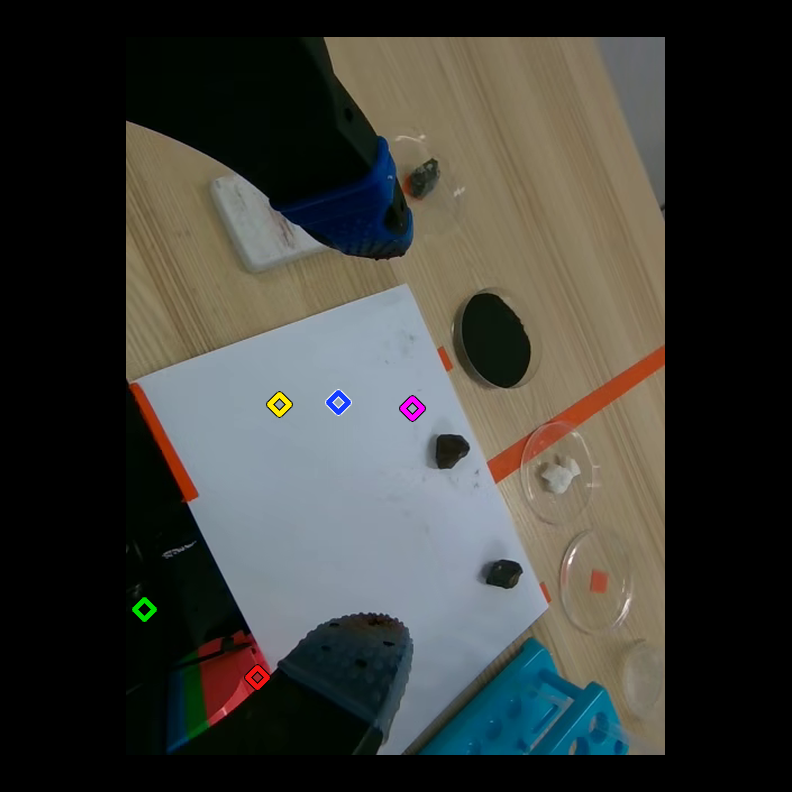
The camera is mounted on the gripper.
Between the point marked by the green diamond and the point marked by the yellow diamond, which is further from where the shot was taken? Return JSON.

{"estimate": "point marked by the yellow diamond"}

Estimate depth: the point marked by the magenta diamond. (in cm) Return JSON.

{"estimate_cm": 34.2}

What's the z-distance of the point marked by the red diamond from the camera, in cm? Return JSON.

{"estimate_cm": 23.4}

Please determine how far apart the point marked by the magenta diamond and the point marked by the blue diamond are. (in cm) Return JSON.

{"estimate_cm": 6.1}

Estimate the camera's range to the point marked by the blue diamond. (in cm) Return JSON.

{"estimate_cm": 31.5}

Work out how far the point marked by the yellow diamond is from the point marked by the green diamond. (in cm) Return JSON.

{"estimate_cm": 14.0}

